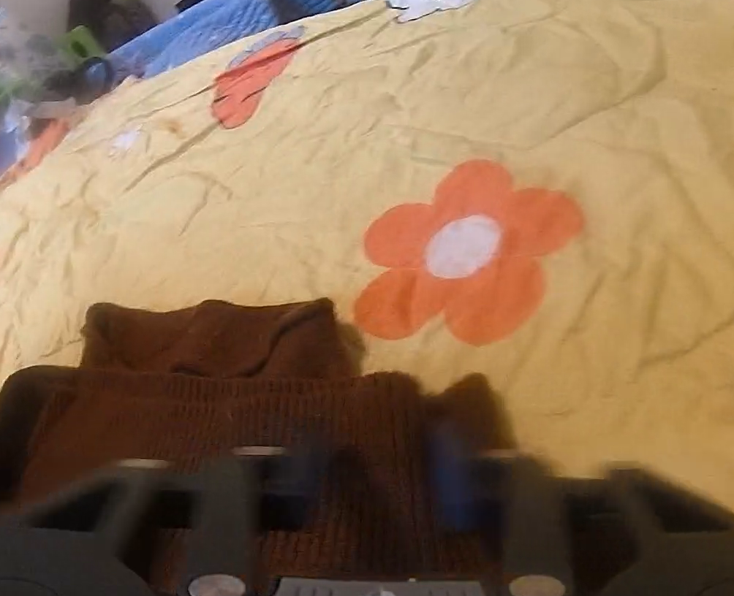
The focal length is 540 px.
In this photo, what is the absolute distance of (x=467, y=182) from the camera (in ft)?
0.80

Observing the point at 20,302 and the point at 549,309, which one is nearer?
the point at 549,309

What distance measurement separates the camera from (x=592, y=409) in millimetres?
154

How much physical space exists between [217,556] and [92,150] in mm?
612

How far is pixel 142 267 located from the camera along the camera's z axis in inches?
12.98

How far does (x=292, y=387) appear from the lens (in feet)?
0.54

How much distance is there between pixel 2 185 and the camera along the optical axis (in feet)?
2.11

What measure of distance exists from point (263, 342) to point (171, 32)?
0.88 meters

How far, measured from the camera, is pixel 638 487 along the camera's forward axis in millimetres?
75

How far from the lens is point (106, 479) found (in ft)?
0.26

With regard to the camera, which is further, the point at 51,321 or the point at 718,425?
the point at 51,321

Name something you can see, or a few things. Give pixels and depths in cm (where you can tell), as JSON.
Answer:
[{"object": "garment", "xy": [211, 390]}, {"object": "bedspread", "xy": [678, 142], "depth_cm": 20.3}]

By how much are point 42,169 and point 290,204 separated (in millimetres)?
510

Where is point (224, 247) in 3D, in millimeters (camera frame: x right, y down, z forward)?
(-81, -28, 301)

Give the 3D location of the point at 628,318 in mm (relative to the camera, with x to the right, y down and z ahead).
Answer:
(86, 6, 166)

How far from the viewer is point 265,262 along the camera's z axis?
0.900 ft

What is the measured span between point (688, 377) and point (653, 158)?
4.18 inches
